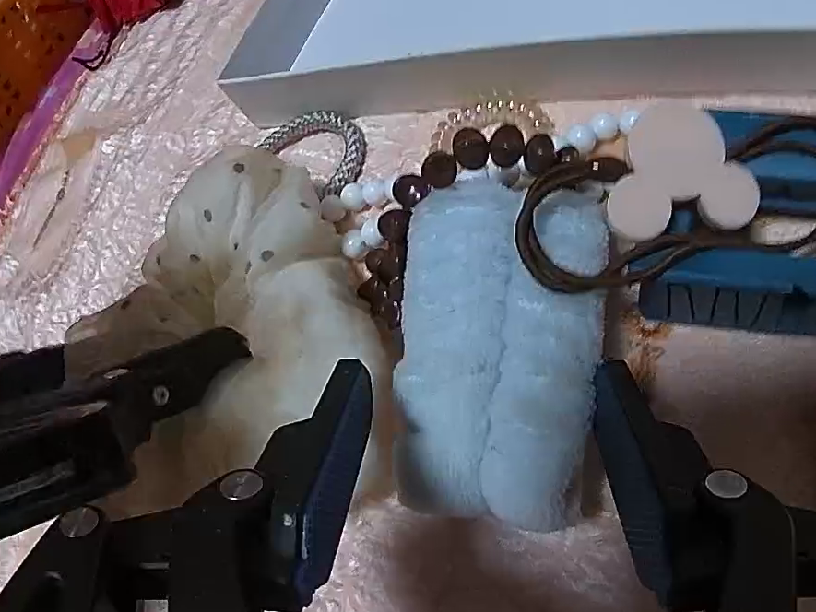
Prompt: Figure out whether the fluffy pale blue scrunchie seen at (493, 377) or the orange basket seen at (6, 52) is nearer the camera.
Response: The fluffy pale blue scrunchie, it seems.

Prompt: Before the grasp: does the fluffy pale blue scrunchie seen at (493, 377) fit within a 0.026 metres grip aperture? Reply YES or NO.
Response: NO.

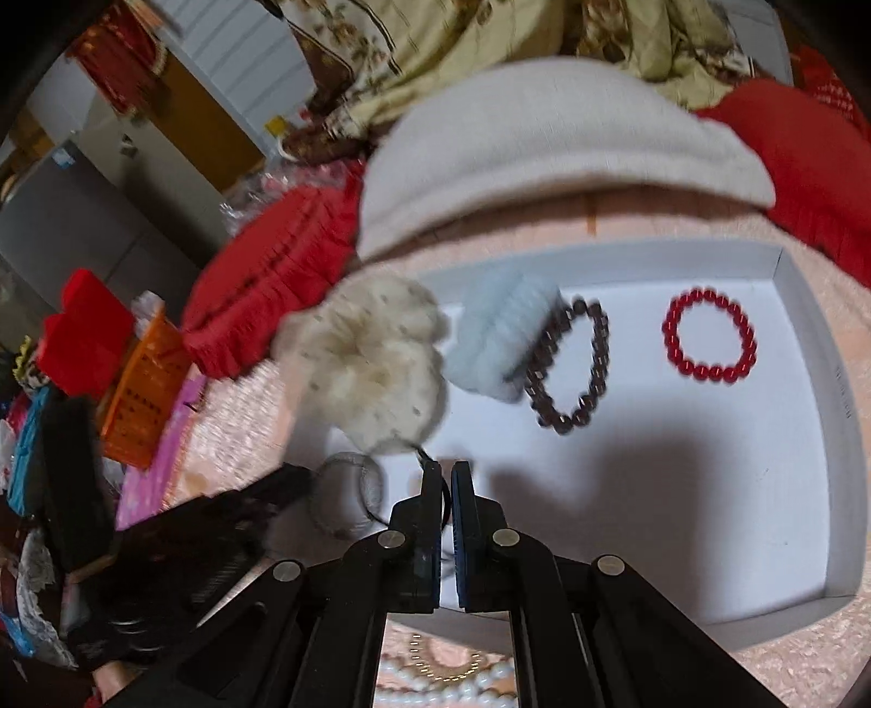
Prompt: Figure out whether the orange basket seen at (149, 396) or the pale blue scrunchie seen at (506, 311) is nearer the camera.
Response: The pale blue scrunchie, it seems.

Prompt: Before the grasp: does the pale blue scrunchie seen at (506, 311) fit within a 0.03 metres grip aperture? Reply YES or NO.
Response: NO.

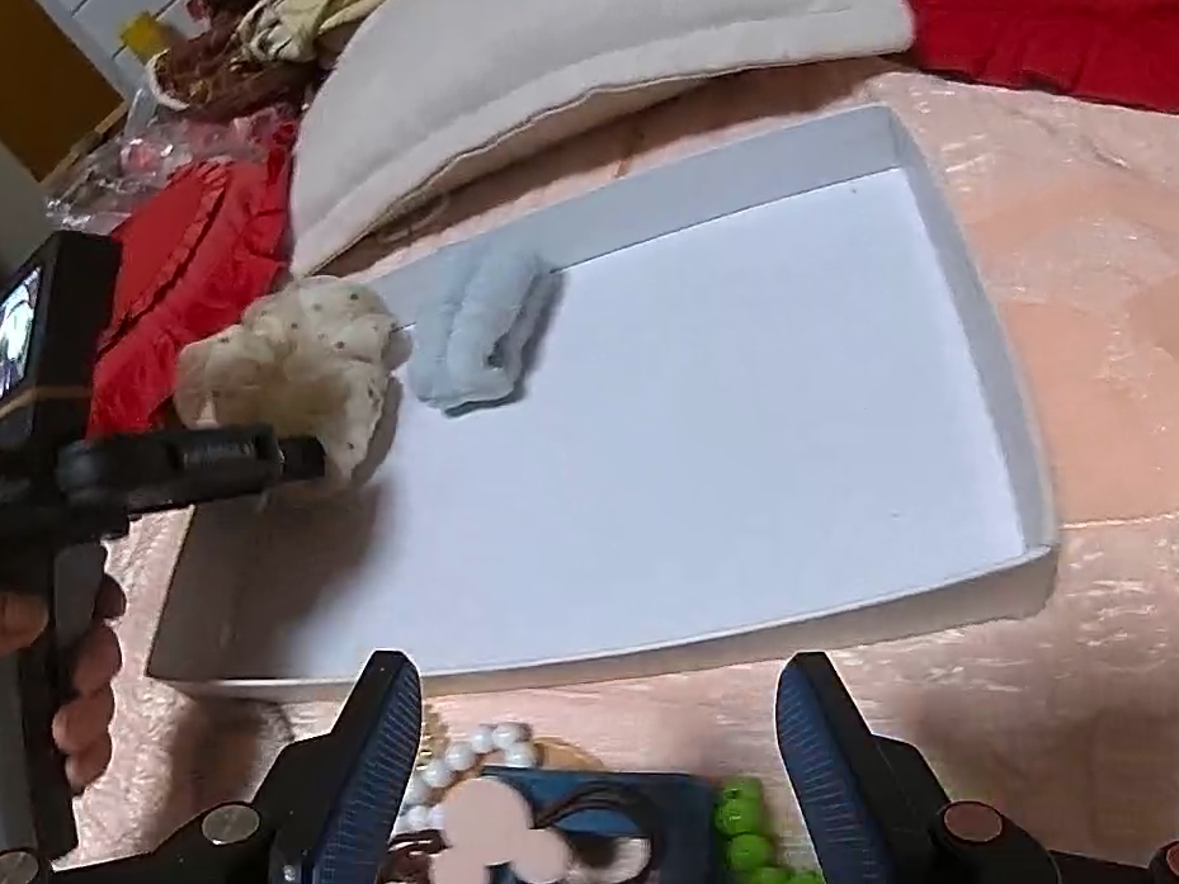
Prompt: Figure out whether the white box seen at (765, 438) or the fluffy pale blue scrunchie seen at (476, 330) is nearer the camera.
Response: The white box, it seems.

